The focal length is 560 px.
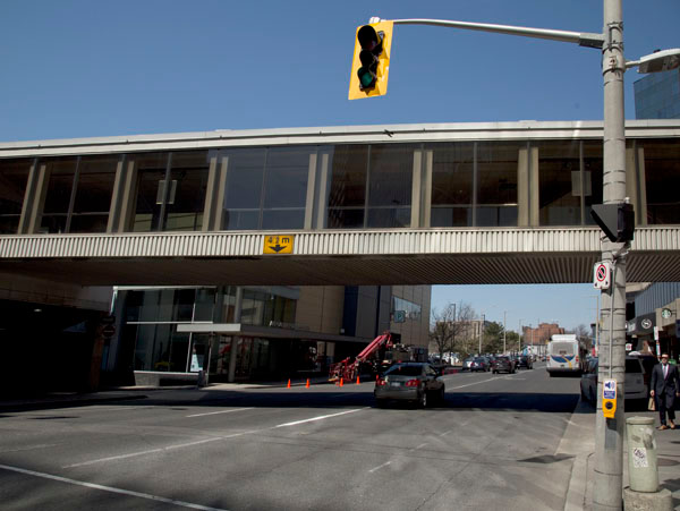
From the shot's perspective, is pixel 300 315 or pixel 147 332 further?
pixel 300 315

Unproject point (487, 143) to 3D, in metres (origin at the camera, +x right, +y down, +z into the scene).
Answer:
(4.36, -3.31, 16.41)

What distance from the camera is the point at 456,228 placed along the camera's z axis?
16.2 metres

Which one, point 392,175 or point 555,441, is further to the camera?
point 392,175

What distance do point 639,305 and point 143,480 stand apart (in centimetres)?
6046

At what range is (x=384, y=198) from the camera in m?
17.0

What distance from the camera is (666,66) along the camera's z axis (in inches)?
296

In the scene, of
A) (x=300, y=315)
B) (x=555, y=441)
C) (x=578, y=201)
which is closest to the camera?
(x=555, y=441)

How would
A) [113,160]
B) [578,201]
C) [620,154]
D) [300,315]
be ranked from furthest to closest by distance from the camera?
1. [300,315]
2. [113,160]
3. [578,201]
4. [620,154]

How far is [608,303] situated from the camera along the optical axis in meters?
6.76

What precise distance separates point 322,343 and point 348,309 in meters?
4.91

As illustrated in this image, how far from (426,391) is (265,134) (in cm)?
1069

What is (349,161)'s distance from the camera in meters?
17.5

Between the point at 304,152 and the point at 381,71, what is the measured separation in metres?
10.1

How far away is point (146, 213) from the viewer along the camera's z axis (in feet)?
60.5

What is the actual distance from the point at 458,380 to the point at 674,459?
31660 millimetres

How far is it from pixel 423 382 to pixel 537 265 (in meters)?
5.91

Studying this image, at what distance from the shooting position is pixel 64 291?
79.0 feet

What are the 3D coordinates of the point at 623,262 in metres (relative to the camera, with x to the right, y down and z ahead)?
(3.47, 0.08, 6.80)

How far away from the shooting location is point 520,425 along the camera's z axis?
15414 millimetres

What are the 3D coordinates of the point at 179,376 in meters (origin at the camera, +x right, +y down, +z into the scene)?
(-9.65, 7.29, 33.50)

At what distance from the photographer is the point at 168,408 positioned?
1906 cm

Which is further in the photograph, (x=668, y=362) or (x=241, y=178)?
(x=241, y=178)
